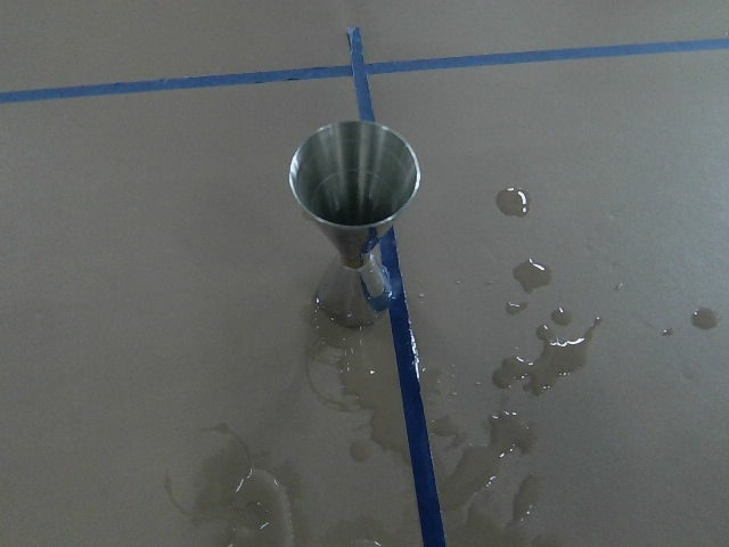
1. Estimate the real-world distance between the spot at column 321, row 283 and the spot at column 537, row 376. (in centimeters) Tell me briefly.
Roughly 12.8 cm.
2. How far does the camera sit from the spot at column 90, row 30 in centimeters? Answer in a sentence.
It's 38.2 cm away.
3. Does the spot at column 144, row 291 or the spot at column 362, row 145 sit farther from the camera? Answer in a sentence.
The spot at column 144, row 291 is farther.
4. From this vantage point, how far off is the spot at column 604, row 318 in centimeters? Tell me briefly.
About 29.7 cm from the camera.
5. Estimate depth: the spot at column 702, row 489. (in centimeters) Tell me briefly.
Maybe 26.1 cm.
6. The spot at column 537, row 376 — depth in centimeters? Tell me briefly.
28.3 cm or so.
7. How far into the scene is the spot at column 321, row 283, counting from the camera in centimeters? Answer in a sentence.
It's 30.0 cm away.
